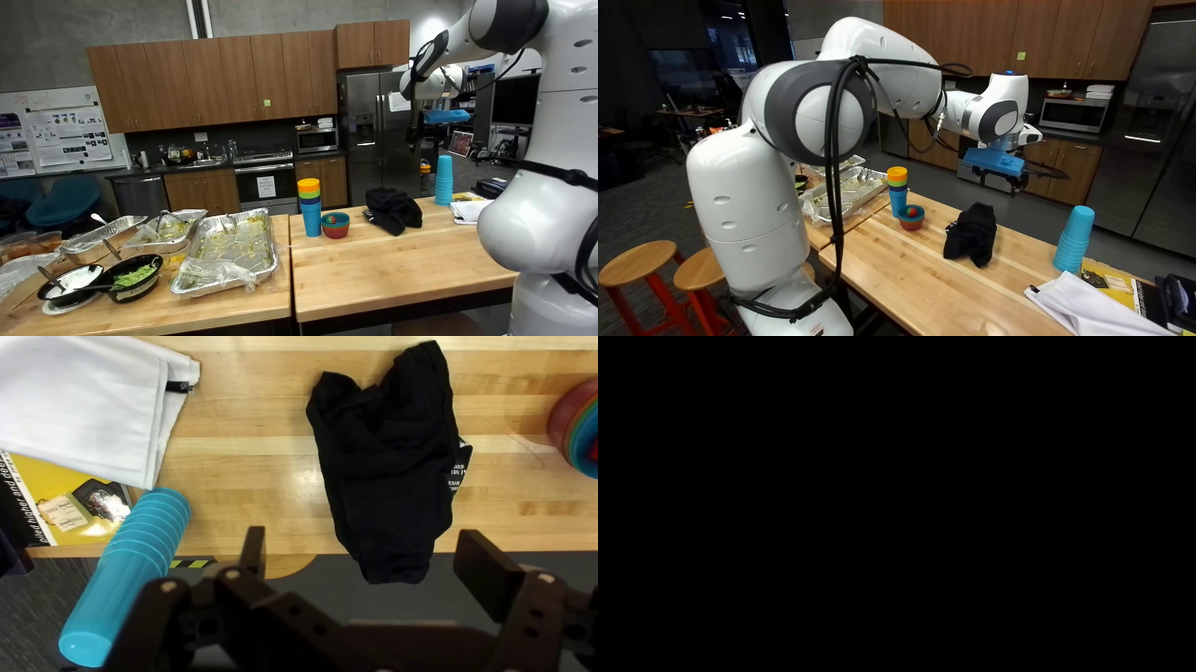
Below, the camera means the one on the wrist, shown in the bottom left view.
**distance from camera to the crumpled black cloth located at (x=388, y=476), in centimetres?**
35.7 centimetres.

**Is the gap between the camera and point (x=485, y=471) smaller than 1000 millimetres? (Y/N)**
Y.

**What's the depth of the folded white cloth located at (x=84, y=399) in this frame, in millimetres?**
398 millimetres.

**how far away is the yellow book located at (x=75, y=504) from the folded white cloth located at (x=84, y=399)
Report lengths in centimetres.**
16.3 centimetres.

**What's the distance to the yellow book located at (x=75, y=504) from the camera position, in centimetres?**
48.7 centimetres.

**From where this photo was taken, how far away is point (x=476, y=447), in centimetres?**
47.3 centimetres.

